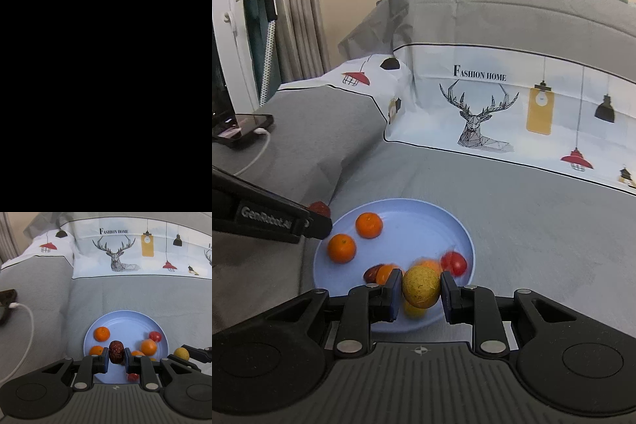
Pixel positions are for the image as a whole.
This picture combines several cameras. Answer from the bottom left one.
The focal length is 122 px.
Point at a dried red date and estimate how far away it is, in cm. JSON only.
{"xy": [116, 353], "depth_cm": 13.9}
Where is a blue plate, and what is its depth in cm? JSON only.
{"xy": [162, 333], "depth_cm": 28.2}
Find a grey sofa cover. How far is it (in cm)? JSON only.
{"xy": [153, 297], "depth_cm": 38.7}
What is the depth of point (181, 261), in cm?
50.3
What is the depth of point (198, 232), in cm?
40.3
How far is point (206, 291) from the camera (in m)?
0.42
